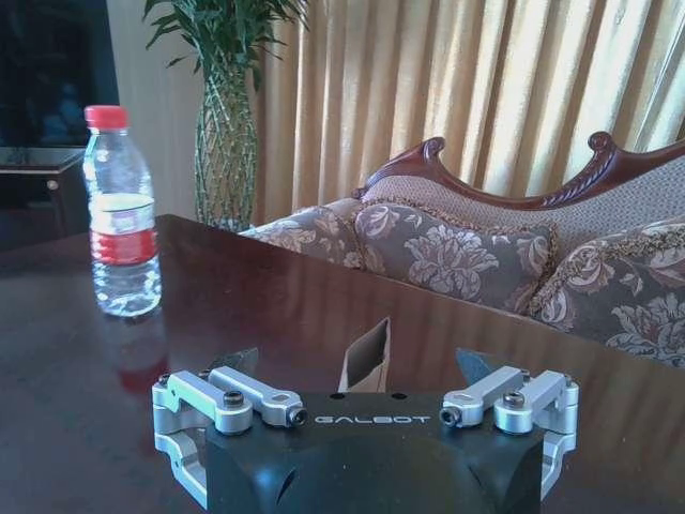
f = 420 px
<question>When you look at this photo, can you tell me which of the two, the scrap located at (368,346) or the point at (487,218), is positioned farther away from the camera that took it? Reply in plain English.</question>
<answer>Comparing the scrap located at (368,346) with the point at (487,218), the object at greater depth is the point at (487,218).</answer>
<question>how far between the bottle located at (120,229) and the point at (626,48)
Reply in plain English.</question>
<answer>A straight line from the bottle located at (120,229) to the point at (626,48) would be 6.6 feet long.</answer>
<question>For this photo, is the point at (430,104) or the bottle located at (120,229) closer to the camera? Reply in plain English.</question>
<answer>Comparing the point at (430,104) with the bottle located at (120,229), the nearer to the camera is the bottle located at (120,229).</answer>
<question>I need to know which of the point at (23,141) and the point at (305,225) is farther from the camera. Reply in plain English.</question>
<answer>Out of the point at (23,141) and the point at (305,225), the one further from the camera is the point at (23,141).</answer>
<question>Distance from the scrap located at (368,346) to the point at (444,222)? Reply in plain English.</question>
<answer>The point at (444,222) and the scrap located at (368,346) are 4.0 feet apart.</answer>
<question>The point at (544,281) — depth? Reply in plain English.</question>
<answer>The distance between the lens and the point at (544,281) is 4.4 feet.</answer>
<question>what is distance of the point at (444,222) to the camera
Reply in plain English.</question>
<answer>In this image, the depth of the point at (444,222) is roughly 4.9 feet.</answer>
